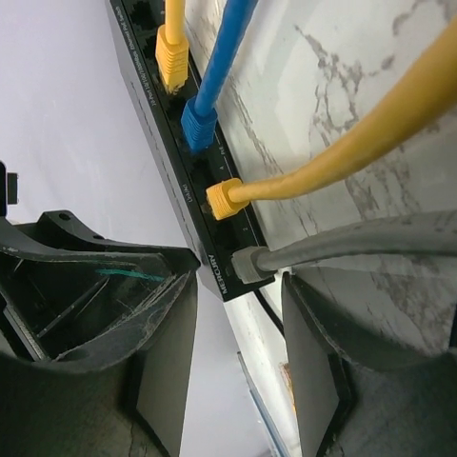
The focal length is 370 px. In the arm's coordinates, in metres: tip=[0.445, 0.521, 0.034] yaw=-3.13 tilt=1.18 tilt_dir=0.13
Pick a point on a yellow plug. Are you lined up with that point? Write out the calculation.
Yellow plug: pixel (225, 208)
Where the gripper would land if it went straight down: (241, 280)
Gap right in the picture ≈ -0.018 m
Gap up in the picture ≈ 0.026 m
Picture right, in the arm's axes = (cos(yaw), sin(yaw)) = (cos(-3.13), sin(-3.13)) = (-1.000, -0.012)
Picture up, in the arm's axes = (-sin(yaw), cos(yaw)) = (0.012, -1.000)
Move = gap right · picture right + gap up · picture up = -0.018 · (-1.000, -0.012) + 0.026 · (0.012, -1.000) = (0.018, -0.026) m
New position = tip + move = (0.445, 0.521) + (0.018, -0.026) = (0.463, 0.495) m
Distance to move = √(0.018² + (-0.026)²) = 0.032 m
Lined up (within 0.02 m)? 0.032 ≥ 0.02, so no
